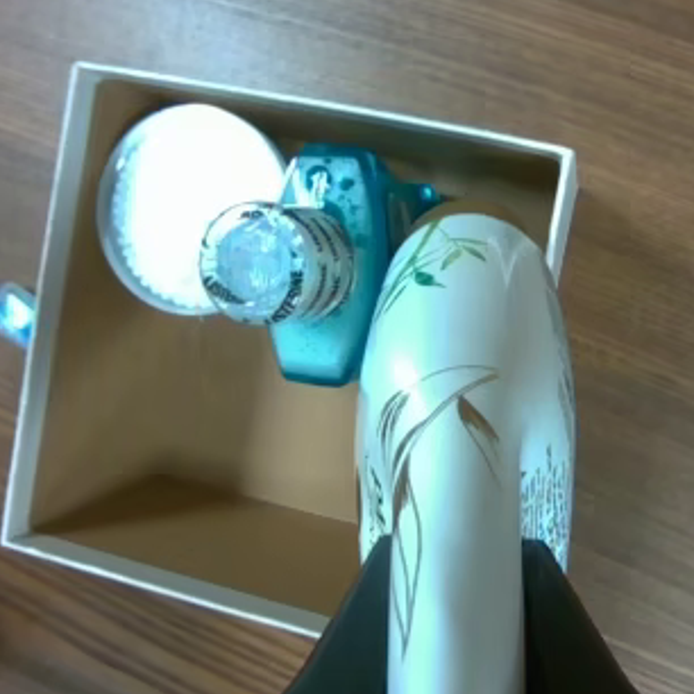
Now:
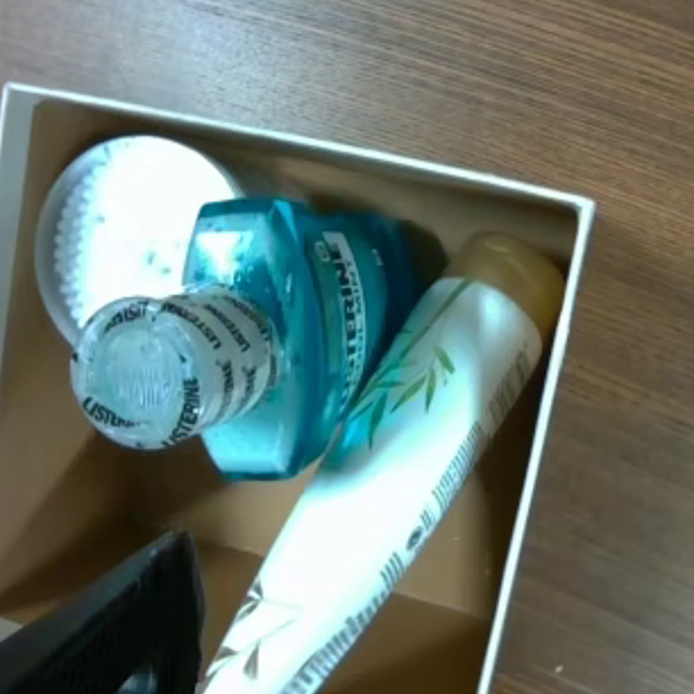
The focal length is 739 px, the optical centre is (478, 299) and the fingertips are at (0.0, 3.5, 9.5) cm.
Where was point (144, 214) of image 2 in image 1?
[193, 176]
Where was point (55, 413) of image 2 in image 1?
[102, 363]
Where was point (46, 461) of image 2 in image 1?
[93, 409]
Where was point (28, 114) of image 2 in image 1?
[91, 90]
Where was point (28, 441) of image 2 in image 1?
[79, 385]
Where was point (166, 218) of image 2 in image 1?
[217, 182]
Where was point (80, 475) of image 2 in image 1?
[121, 424]
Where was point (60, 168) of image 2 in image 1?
[118, 137]
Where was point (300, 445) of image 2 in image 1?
[353, 356]
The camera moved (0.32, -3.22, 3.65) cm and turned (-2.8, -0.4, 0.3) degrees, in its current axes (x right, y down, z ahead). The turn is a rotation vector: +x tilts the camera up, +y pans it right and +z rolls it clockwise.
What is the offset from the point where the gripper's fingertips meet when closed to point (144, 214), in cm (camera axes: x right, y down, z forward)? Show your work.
Same point in image 1: (193, 176)
Lens distortion: small
Corrected for the turn = (193, 176) rotated by (2.8, 0.4, -0.3) degrees = (196, 140)
Disparity in y = 140 - 214 = -74 px
Pixels from centre = 140 - 299 = -159 px
Depth = (focal length × move down - pixels from centre × move ahead) / disparity = (739 × (-3.22) - (-159) × 3.65) / (-74) = (-2379.58 - (-580.35)) / (-74) = -1799.23 / (-74) = 24.3 cm
Right of the camera = (x - centre x) × depth / focal length = (144 - 478) × 24.3 / 739 = -11.0 cm
Down from the camera = (y - centre y) × depth / focal length = (214 - 299) × 24.3 / 739 = -2.8 cm
Offset = (right, down, depth) - fingertips = (-11.0, -2.8, 24.3) - (0.0, 3.5, 9.5) = (-11.0, -6.3, 14.8) cm
Would closing now pinch that exact spot? no
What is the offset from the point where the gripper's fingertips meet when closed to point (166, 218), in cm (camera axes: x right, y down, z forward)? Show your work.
Same point in image 1: (217, 182)
Lens distortion: small
Corrected for the turn = (217, 182) rotated by (2.8, 0.4, -0.3) degrees = (220, 146)
Disparity in y = 146 - 218 = -72 px
Pixels from centre = 146 - 299 = -153 px
Depth = (focal length × move down - pixels from centre × move ahead) / disparity = (739 × (-3.22) - (-153) × 3.65) / (-72) = (-2379.58 - (-558.45)) / (-72) = -1821.13 / (-72) = 25.3 cm
Right of the camera = (x - centre x) × depth / focal length = (166 - 478) × 25.3 / 739 = -10.7 cm
Down from the camera = (y - centre y) × depth / focal length = (218 - 299) × 25.3 / 739 = -2.8 cm
Offset = (right, down, depth) - fingertips = (-10.7, -2.8, 25.3) - (0.0, 3.5, 9.5) = (-10.7, -6.3, 15.8) cm
Would closing now pinch that exact spot? no
